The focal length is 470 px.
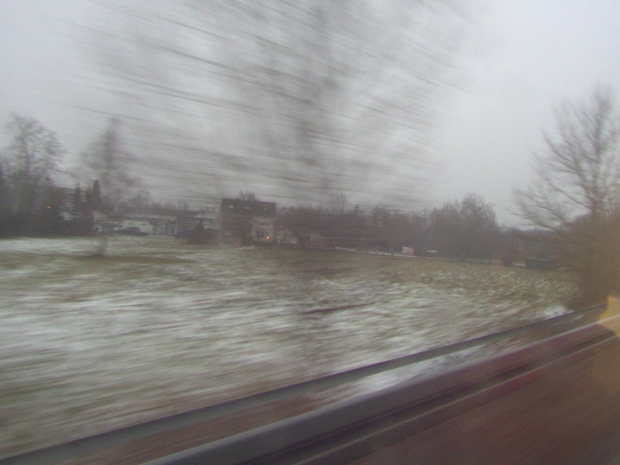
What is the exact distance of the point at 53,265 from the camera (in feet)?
107

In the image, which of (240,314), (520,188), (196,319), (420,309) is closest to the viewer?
(196,319)

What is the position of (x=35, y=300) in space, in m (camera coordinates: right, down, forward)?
(-10.99, 2.63, 18.68)

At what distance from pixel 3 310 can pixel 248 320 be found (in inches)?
336

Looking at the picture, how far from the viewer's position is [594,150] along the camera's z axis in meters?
17.6

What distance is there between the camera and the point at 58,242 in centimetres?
5927

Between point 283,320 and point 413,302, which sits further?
point 413,302

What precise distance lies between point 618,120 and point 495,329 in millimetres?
9128

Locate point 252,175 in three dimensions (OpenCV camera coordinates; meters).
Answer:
(-1.03, -0.99, 8.44)

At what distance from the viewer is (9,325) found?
47.8 feet

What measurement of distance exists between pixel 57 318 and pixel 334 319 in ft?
33.1

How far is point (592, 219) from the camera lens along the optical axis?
18374 mm

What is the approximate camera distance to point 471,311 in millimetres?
22918

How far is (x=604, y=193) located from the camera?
17557mm

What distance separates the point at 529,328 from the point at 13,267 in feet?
95.6

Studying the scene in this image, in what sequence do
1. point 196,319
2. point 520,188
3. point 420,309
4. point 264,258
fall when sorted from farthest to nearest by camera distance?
point 420,309
point 520,188
point 196,319
point 264,258

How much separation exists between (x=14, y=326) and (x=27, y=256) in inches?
1029

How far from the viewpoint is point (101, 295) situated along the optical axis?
20696 mm

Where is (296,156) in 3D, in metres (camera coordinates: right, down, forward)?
(-0.22, -1.21, 7.70)

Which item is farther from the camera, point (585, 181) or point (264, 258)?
point (585, 181)

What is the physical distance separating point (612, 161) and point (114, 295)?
21202 mm

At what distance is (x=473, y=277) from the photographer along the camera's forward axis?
160 feet

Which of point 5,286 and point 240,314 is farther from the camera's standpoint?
point 5,286
